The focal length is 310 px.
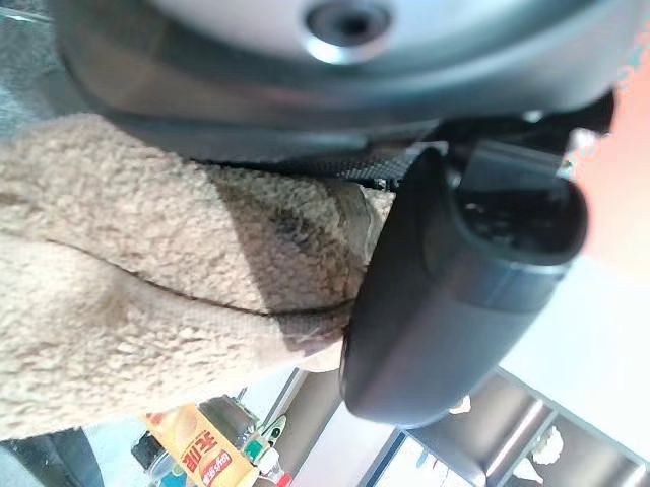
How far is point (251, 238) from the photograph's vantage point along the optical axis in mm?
74

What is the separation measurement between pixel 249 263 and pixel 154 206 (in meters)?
0.025

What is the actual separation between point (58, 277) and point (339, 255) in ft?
0.233

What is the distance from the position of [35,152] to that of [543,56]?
10.1cm

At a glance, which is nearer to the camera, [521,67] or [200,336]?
[521,67]

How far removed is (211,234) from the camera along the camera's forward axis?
2.89 inches

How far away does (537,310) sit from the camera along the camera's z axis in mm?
60

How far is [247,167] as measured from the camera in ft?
0.239

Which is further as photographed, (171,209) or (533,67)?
(171,209)

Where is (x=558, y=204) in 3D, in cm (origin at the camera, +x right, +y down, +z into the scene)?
(3.9, -0.9, 5.6)

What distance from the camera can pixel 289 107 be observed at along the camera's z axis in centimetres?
5.8

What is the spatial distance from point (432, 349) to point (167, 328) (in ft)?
0.212

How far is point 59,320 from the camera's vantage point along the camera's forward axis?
78mm

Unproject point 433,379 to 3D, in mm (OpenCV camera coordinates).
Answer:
(21, 29, 71)

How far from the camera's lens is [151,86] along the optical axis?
0.185 feet

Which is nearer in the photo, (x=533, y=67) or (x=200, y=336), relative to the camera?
(x=533, y=67)

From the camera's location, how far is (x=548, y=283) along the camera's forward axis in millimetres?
55

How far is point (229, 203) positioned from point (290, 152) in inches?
0.74

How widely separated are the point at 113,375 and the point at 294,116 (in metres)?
0.079

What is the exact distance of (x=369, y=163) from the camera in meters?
0.074

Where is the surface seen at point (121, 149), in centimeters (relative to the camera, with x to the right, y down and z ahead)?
(-4.9, -2.3, 6.8)
